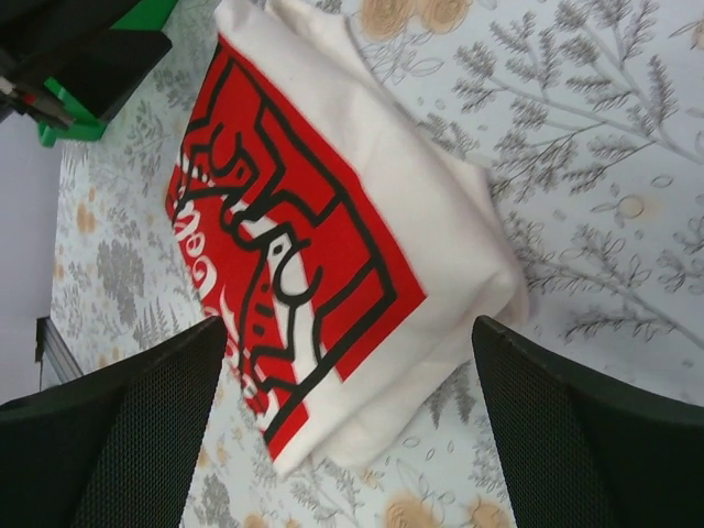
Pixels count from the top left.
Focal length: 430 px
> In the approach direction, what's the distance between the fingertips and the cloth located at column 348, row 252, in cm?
7
